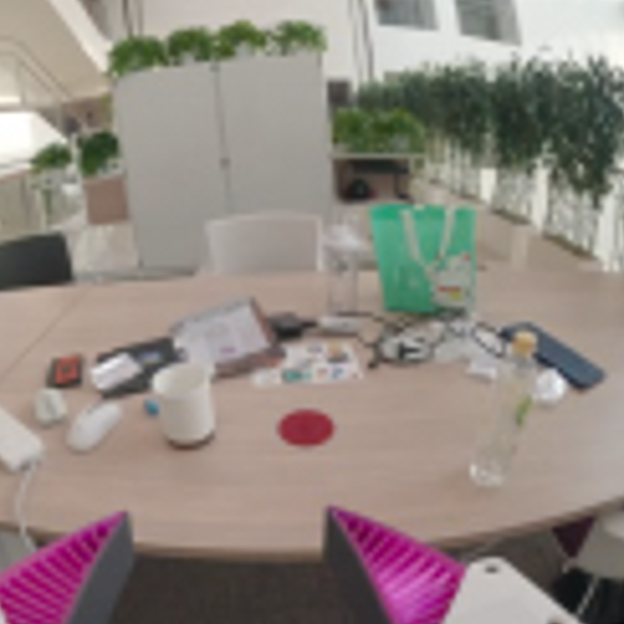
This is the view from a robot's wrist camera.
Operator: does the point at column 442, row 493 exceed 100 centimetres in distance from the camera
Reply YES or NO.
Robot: NO
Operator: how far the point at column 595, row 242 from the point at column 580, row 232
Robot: About 18 centimetres.
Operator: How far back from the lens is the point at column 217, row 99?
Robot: It's roughly 295 centimetres from the lens.
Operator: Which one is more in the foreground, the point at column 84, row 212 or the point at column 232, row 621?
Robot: The closer one is the point at column 232, row 621.
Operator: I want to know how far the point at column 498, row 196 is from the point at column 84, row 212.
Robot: Just about 385 centimetres.
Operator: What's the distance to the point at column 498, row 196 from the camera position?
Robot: Approximately 413 centimetres.
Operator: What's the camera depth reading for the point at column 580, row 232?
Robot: 301 centimetres from the camera.
